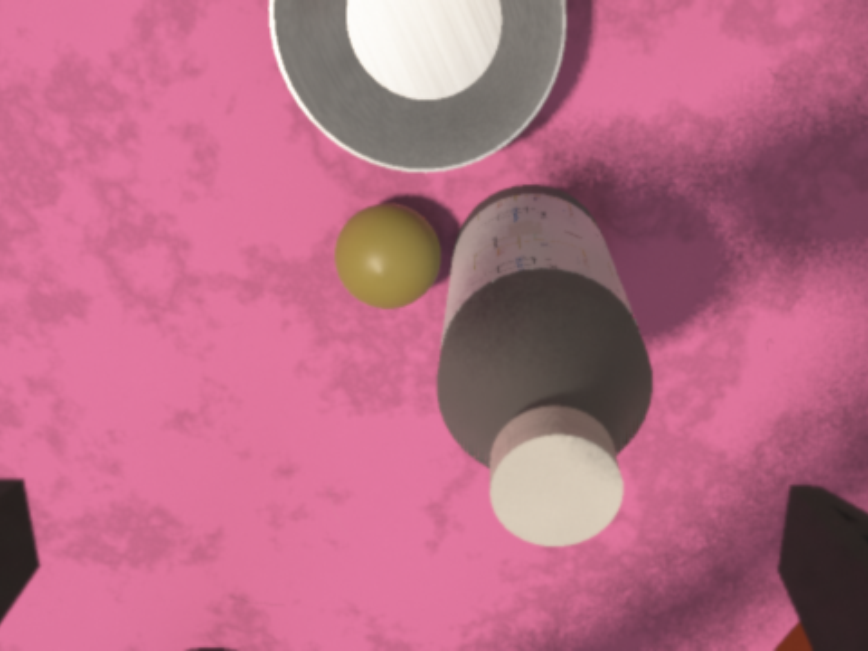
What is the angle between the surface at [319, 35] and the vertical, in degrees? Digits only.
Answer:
41
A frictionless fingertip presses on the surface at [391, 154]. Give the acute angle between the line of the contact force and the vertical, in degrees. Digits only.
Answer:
62
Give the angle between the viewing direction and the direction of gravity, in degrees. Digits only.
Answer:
24
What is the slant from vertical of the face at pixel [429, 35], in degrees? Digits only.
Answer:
90
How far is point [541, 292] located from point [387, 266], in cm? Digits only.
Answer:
9
